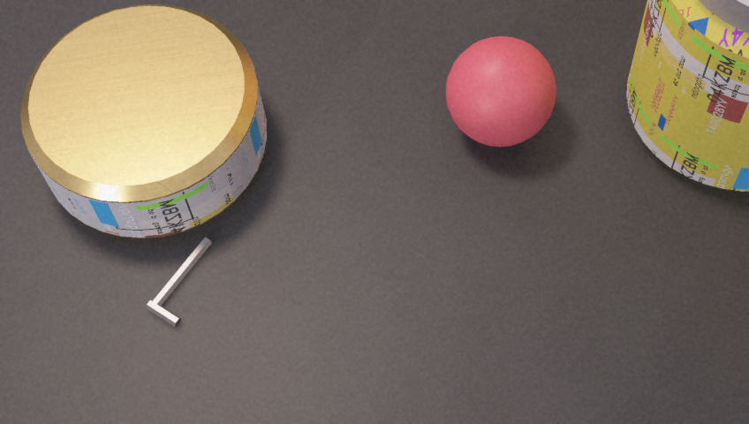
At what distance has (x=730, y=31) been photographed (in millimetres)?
352

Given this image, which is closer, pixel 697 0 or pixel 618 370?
pixel 697 0

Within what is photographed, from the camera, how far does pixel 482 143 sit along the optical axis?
42.4 centimetres

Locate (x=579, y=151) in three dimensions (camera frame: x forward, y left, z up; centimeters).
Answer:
(43.2, -7.6, 2.2)

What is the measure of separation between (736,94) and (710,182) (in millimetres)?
53

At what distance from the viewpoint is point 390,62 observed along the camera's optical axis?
456 millimetres

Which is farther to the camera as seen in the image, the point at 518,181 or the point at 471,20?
the point at 471,20

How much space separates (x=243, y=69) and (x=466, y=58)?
0.261 feet

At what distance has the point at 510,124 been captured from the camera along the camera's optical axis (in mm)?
408

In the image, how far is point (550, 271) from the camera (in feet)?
1.343

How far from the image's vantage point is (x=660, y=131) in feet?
1.347

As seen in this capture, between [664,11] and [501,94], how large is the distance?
63 mm

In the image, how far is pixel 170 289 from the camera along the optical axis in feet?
1.345

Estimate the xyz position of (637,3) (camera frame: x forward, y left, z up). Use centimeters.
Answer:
(46.4, -10.5, 8.3)

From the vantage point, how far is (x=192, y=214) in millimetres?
412

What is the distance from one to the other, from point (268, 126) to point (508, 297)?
114mm

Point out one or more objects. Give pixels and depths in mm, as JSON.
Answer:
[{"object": "can", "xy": [146, 120], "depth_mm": 406}]

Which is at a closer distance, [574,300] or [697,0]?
[697,0]
